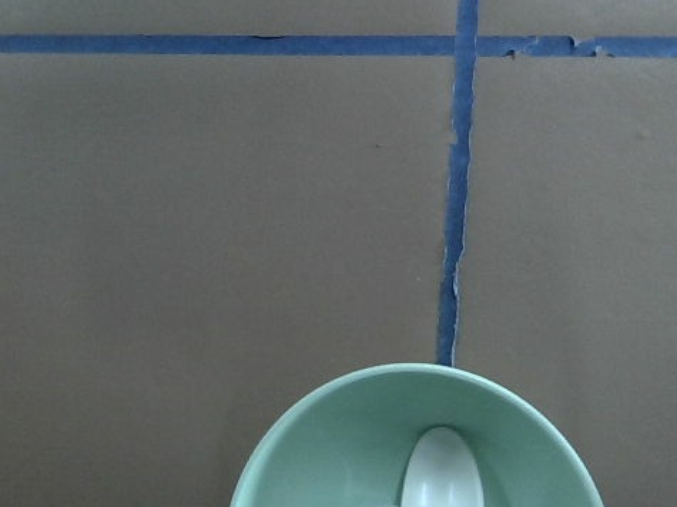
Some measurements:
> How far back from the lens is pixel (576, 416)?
approx. 27.6 cm
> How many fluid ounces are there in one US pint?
16 fluid ounces
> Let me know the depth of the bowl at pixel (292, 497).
approx. 26.0 cm
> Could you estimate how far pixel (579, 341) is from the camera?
approx. 28.0 cm
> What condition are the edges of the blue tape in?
The blue tape has torn, ragged edges in places.
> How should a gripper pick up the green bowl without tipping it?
Grip the rim gently with one finger inside and one outside, then lift slowly while keeping it level.
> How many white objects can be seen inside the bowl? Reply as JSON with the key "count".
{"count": 1}
